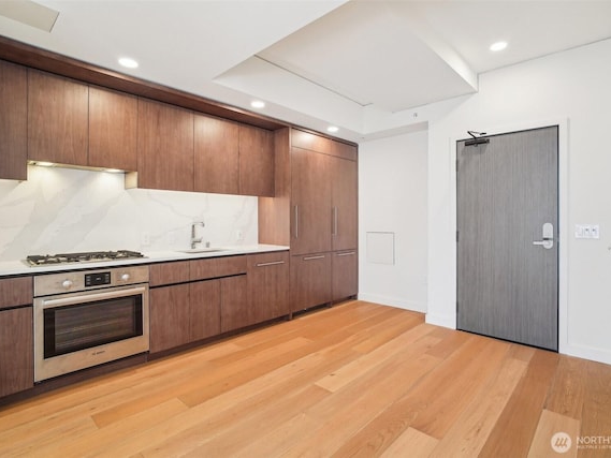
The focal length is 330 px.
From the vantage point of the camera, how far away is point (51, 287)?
233cm

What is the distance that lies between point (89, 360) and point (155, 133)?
2031 millimetres

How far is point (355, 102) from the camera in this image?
14.5 ft

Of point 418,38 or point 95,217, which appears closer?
point 418,38

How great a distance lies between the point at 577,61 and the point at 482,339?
280cm

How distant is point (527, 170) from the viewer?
3235 millimetres

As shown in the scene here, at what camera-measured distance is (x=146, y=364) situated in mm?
2848

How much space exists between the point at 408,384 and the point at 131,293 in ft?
7.62

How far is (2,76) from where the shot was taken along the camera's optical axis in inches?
92.1

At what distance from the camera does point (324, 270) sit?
4.58 m

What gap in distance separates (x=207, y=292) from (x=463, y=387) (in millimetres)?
2340

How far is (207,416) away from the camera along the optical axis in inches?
82.4

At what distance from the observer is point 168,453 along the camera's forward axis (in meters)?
1.76

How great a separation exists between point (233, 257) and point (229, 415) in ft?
5.41

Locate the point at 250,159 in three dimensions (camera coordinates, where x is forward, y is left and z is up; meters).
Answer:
(3.99, 0.67, 0.85)

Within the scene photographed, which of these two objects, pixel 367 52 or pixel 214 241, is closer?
pixel 367 52

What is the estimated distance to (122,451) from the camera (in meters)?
1.78

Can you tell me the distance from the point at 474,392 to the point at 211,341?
2.39 meters

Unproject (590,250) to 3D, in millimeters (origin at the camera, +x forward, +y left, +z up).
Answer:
(2953, -2558, -193)

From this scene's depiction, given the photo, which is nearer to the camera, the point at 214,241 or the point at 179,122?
the point at 179,122

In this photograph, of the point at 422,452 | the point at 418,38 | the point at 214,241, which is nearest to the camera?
the point at 422,452

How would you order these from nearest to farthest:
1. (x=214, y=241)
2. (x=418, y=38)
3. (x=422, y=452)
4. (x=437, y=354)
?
1. (x=422, y=452)
2. (x=418, y=38)
3. (x=437, y=354)
4. (x=214, y=241)

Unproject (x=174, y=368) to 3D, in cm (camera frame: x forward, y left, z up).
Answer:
(277, 111, -118)
